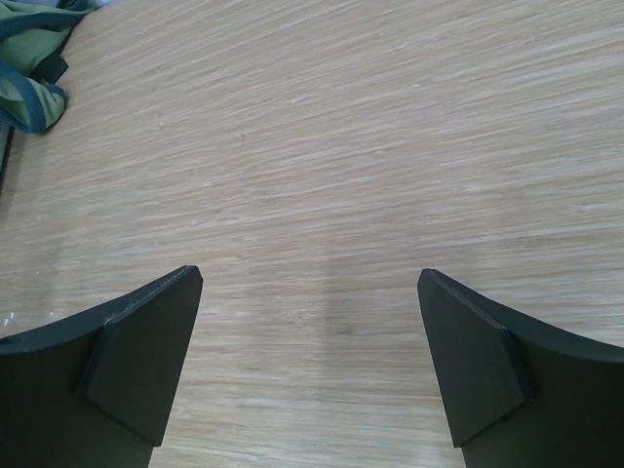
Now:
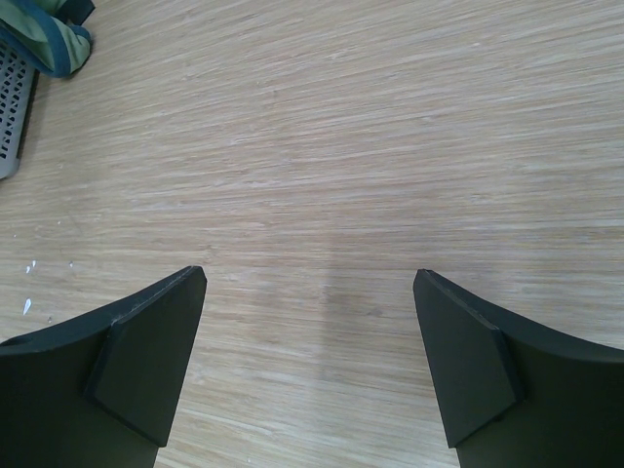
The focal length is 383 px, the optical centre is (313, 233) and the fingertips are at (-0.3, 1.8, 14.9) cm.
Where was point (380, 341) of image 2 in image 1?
[353, 358]
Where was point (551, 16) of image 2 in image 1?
[475, 59]
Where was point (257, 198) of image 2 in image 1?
[232, 234]
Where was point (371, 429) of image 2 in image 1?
[351, 442]
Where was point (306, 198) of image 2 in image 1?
[276, 231]
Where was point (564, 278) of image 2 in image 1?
[508, 284]
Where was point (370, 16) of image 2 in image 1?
[323, 64]
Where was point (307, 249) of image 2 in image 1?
[280, 277]
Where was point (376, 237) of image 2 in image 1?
[342, 261]
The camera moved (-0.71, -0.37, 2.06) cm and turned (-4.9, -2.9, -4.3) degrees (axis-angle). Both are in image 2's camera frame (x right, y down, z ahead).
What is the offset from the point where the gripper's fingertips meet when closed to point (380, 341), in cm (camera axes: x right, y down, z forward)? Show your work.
Match in image 1: (353, 358)
Lens distortion: small
With the camera's turn undone = (353, 358) rotated by (4.9, 2.9, 4.3) degrees = (363, 327)
Shift in x = 363 − 380 = -17 px
Pixels from centre = 363 − 313 = 50 px
Depth = (focal length × move right − pixels from centre × move ahead) / shift = (383 × (-0.71) − 50 × 2.06) / (-17) = (-271.93 − 103) / (-17) = -374.93 / (-17) = 22.1 cm
Right of the camera = (x − centre x) × depth / focal length = (380 − 313) × 22.1 / 383 = 3.9 cm
Down from the camera = (y − centre y) × depth / focal length = (341 − 233) × 22.1 / 383 = 6.2 cm
Offset = (right, down, depth) − fingertips = (3.9, 6.2, 22.1) − (-0.3, 1.8, 14.9) = (4.2, 4.4, 7.2) cm
If I closed now, would that point be between the fingertips? no
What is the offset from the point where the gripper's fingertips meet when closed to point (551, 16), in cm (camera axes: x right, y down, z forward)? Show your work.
Match in image 1: (475, 59)
Lens distortion: small
With the camera's turn undone = (475, 59) rotated by (4.9, 2.9, 4.3) degrees = (521, 27)
Shift in x = 521 − 551 = -30 px
Pixels from centre = 521 − 313 = 208 px
Depth = (focal length × move right − pixels from centre × move ahead) / shift = (383 × (-0.71) − 208 × 2.06) / (-30) = (-271.93 − 428.48) / (-30) = -700.41 / (-30) = 23.3 cm
Right of the camera ≈ 14.7 cm
Down from the camera ≈ -13.4 cm
Offset = (right, down, depth) − fingertips = (14.7, -13.4, 23.3) − (-0.3, 1.8, 14.9) = (15.0, -15.2, 8.4) cm
If I closed now, would that point be between the fingertips? no
